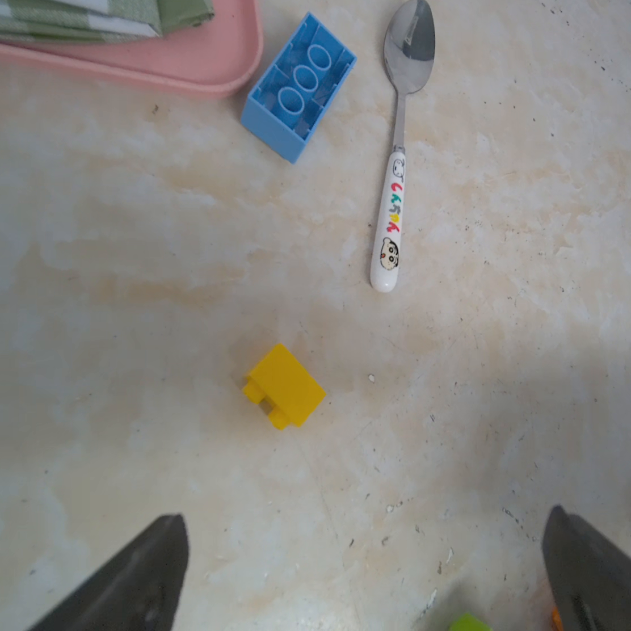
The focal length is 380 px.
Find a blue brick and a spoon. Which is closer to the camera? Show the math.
Blue brick: at (282, 128), depth ≈ 18.1 cm
Spoon: at (410, 33), depth ≈ 24.0 cm
Comparison: 18.1 < 24.0
Closer: blue brick
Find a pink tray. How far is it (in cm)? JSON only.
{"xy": [202, 62], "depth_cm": 18.6}
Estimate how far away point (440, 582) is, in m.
0.208
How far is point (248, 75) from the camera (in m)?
0.184
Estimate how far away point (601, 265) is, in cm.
33.5
